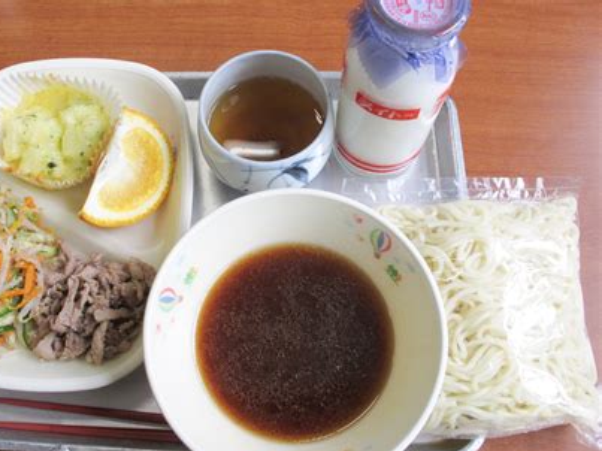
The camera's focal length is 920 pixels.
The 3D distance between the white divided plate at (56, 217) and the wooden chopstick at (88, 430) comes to 0.143 m.
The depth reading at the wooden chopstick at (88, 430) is 0.540 m.
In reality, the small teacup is 0.080 m wide.
